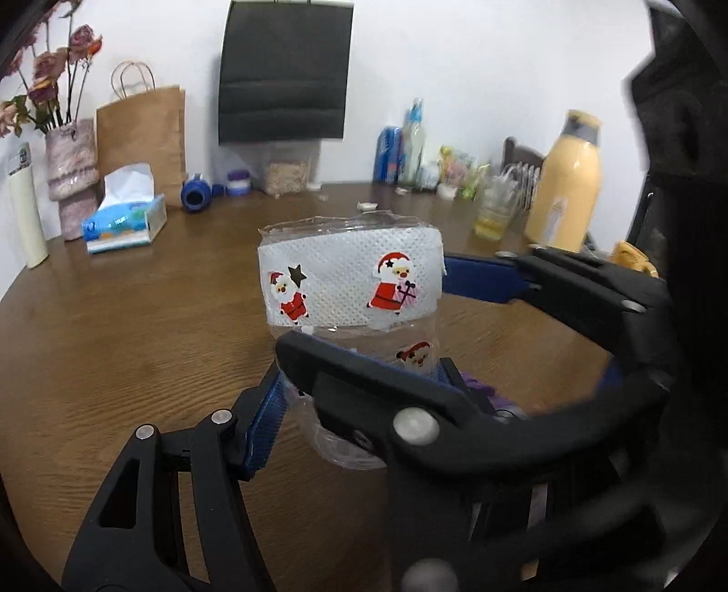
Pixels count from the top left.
1. Point to the yellow thermos.
[569, 182]
2. brown table visible?
yes
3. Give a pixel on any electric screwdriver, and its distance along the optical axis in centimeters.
I can't spot any electric screwdriver.
4. In this picture, how far from the camera is the cup at [351, 292]? Roughly is fine. Tell me briefly.
About 9cm from the camera.
